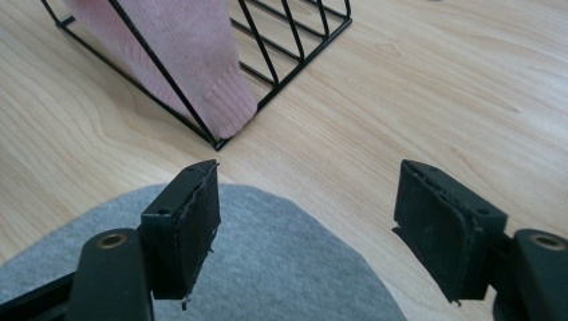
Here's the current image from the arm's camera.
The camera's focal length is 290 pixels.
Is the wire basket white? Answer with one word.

No

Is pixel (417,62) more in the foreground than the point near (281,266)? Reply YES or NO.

NO.

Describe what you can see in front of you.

A grey piece of fabric with a rounded edge lies on a light wood-grain surface, between and below two black gripper fingers. Behind it, at the upper left, is a black wire basket with a pink knitted item in it.

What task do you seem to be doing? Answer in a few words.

Putting fabric items into a basket

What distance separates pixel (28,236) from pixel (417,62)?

28.4 cm.

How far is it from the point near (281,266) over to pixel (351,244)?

4.2 cm.

